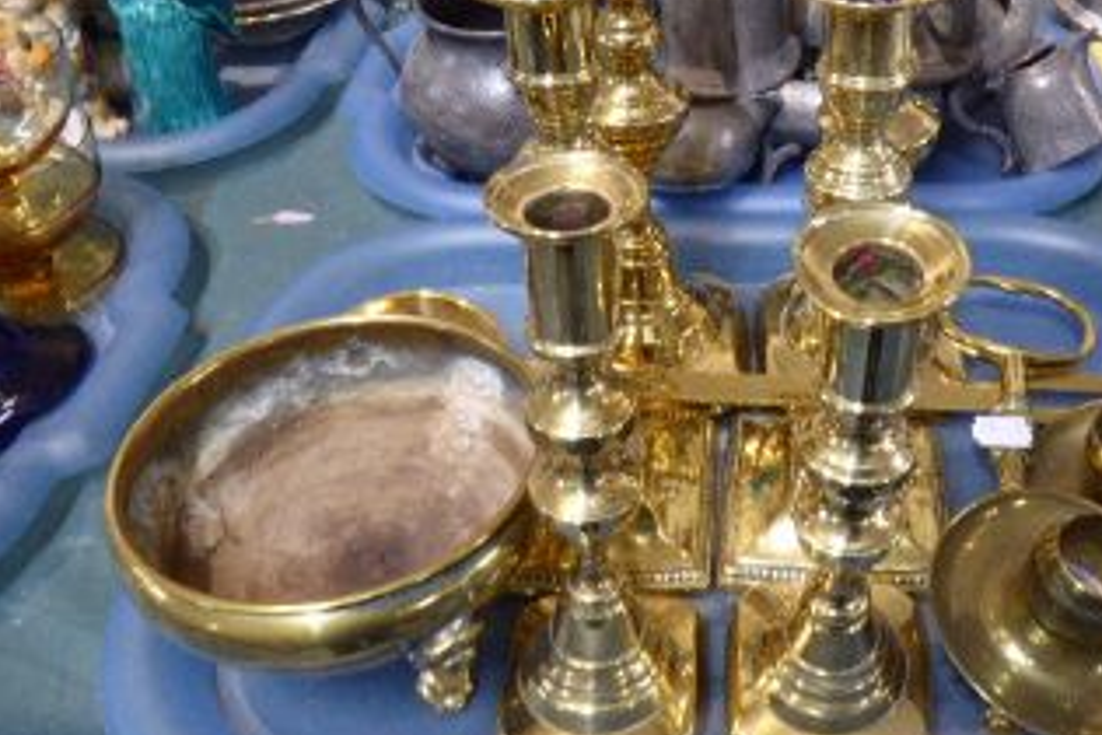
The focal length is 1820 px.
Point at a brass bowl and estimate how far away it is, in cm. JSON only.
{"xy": [246, 425], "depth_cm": 81.8}
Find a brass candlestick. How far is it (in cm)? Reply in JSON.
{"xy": [631, 1], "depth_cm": 87.1}
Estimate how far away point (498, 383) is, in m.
0.83
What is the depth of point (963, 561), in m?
0.82
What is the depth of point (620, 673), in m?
0.78
